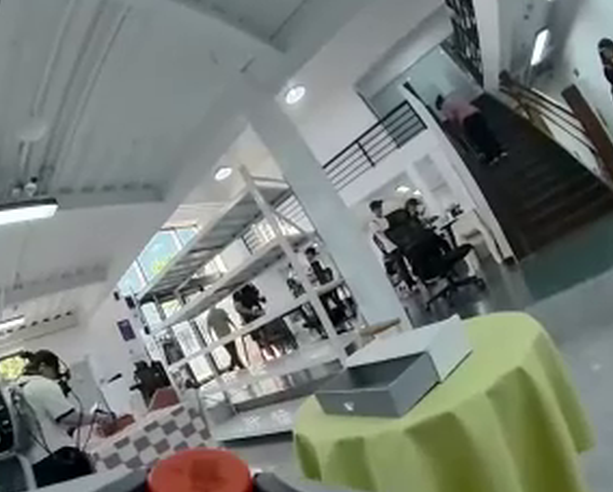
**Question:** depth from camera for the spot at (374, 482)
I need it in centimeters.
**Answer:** I'd say 47.9 cm.

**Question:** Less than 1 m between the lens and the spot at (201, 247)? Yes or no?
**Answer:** no

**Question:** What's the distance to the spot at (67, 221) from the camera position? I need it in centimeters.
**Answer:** Its depth is about 282.7 cm.

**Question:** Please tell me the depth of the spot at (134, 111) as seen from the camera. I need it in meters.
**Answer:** It's 2.305 m away.

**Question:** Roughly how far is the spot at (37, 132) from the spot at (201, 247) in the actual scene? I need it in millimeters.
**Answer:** 1617 mm or so.

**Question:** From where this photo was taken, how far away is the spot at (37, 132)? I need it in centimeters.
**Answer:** Close to 151.7 cm.

